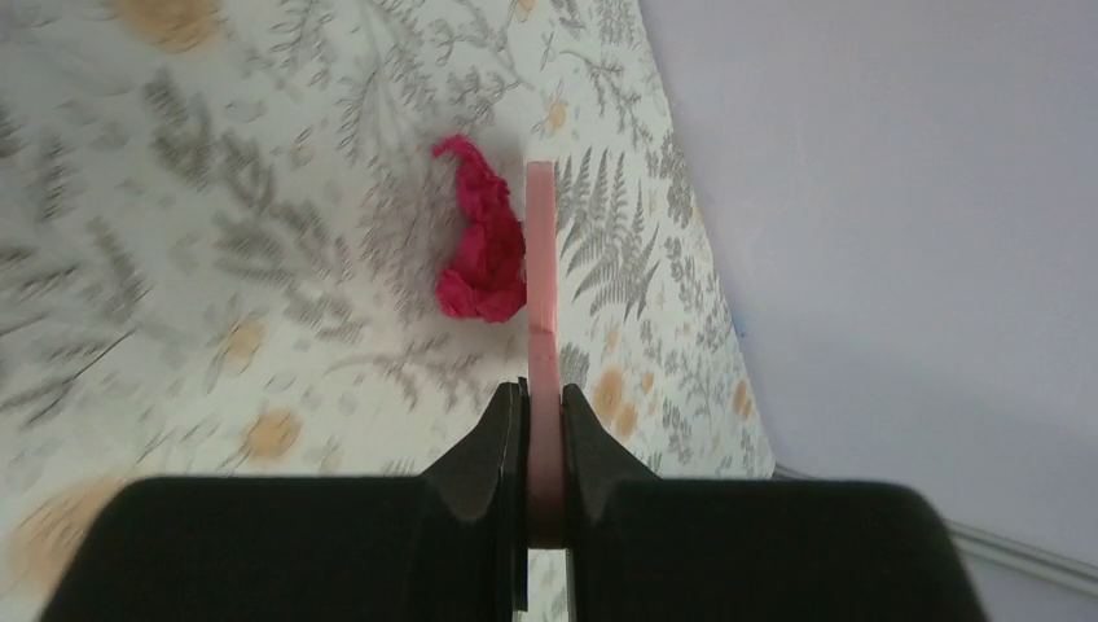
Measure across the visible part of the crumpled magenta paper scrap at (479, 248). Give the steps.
Actual size ≈ 7.9 cm
Opposite edges: (477, 147), (481, 317)
Size in pixels = sqrt((481 - 477)^2 + (317 - 147)^2) = 170 px
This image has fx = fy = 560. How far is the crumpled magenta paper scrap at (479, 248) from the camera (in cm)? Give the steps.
Depth = focal length * actual size / size in pixels = 560 * 7.9 / 170 = 26.0 cm
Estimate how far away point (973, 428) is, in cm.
52.8
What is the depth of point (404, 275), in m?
0.240
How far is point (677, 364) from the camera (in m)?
0.481
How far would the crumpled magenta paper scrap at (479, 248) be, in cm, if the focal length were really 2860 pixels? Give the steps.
Depth = focal length * actual size / size in pixels = 2860 * 7.9 / 170 = 132.9 cm
